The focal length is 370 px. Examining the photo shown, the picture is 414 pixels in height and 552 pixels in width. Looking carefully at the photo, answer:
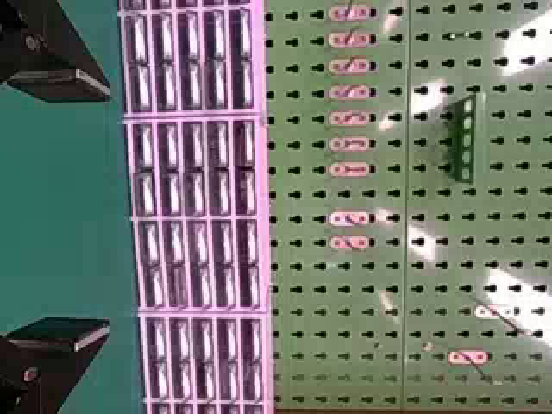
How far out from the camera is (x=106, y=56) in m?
0.569

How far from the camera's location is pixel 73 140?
48.2cm

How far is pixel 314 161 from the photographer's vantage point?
750 millimetres

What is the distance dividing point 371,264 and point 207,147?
1.395 feet

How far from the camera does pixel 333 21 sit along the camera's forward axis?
718 millimetres

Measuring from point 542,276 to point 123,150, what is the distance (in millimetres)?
836

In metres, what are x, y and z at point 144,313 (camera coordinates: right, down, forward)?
(-0.230, 0.185, 0.647)

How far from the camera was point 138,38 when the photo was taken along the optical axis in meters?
0.594

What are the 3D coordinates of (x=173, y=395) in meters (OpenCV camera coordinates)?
(-0.184, 0.338, 0.659)

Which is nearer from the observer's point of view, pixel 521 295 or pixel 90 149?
pixel 90 149

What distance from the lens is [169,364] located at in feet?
2.136

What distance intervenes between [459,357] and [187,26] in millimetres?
826

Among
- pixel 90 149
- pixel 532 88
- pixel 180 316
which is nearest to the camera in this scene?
pixel 90 149

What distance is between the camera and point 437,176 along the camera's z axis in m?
0.737

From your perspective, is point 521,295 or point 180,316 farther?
point 521,295

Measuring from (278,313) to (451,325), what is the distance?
1.186 feet

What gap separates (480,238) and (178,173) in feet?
1.964

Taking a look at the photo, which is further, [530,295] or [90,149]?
[530,295]

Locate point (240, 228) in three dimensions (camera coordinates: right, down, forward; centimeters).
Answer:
(-5.9, 3.6, 62.1)

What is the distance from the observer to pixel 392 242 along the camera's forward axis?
0.778 m

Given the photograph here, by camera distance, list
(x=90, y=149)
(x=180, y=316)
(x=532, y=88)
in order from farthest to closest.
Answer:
(x=532, y=88), (x=180, y=316), (x=90, y=149)

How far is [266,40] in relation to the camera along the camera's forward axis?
734 mm

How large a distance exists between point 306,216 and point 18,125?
51.2 cm
